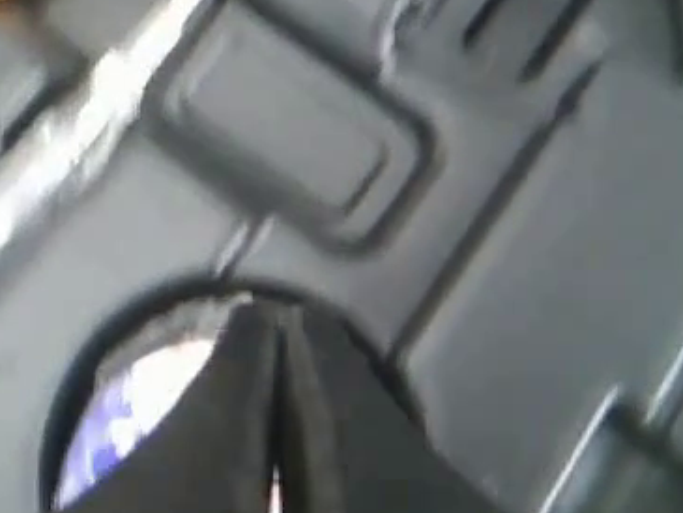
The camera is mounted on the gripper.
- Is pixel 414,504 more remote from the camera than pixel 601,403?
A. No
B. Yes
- A
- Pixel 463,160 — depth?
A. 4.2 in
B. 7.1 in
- B
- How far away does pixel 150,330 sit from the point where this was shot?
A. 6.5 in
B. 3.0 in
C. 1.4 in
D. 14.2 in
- A
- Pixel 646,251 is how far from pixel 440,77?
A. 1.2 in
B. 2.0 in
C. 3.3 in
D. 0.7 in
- B
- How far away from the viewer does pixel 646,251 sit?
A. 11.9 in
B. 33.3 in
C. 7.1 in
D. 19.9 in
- C
